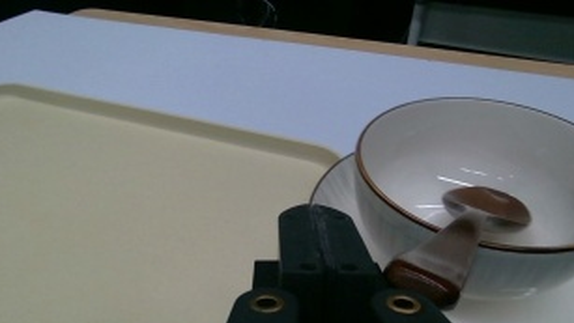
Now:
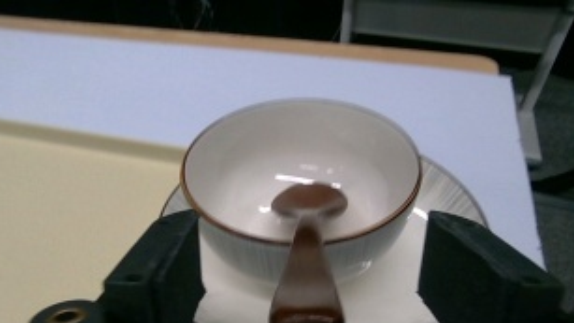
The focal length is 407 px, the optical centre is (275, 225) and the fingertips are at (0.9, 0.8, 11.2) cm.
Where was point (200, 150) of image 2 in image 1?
[375, 134]
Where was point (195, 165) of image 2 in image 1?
[371, 149]
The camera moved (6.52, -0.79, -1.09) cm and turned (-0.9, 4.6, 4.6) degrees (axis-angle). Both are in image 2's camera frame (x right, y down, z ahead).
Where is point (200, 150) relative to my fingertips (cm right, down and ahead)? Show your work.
Match in image 1: (375, 134)
Lens distortion: small
Without the rotation = (375, 134) rotated by (0.9, -4.6, -4.6) degrees = (334, 122)
Shift in x = 334 − 200 = 134 px
Pixels from centre = 334 − 275 = 59 px
Depth = (focal length × move right − pixels from centre × move ahead) ÷ shift = (407 × 6.52 − 59 × (-1.09)) ÷ 134 = (2653.64 − (-64.31)) ÷ 134 = 2717.95 ÷ 134 = 20.3 cm
Right of the camera = (x − centre x) × depth ÷ focal length = (200 − 275) × 20.3 ÷ 407 = -3.7 cm
Down from the camera = (y − centre y) × depth ÷ focal length = (150 − 225) × 20.3 ÷ 407 = -3.7 cm
From the fingertips = (right, down, depth) − fingertips = (-3.7, -3.7, 20.3) − (0.9, 0.8, 11.2) = (-4.6, -4.5, 9.1) cm
Between the fingers? no
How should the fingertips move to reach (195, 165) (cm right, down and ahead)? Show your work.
Match in image 1: (371, 149)
Lens distortion: small
Without the rotation = (371, 149) rotated by (0.9, -4.6, -4.6) degrees = (331, 137)
Shift in x = 331 − 195 = 136 px
Pixels from centre = 331 − 275 = 56 px
Depth = (focal length × move right − pixels from centre × move ahead) ÷ shift = (407 × 6.52 − 56 × (-1.09)) ÷ 136 = (2653.64 − (-61.04)) ÷ 136 = 2714.68 ÷ 136 = 20.0 cm
Right of the camera = (x − centre x) × depth ÷ focal length = (195 − 275) × 20.0 ÷ 407 = -3.9 cm
Down from the camera = (y − centre y) × depth ÷ focal length = (165 − 225) × 20.0 ÷ 407 = -2.9 cm
From the fingertips = (right, down, depth) − fingertips = (-3.9, -2.9, 20.0) − (0.9, 0.8, 11.2) = (-4.8, -3.7, 8.8) cm
Between the fingers? no
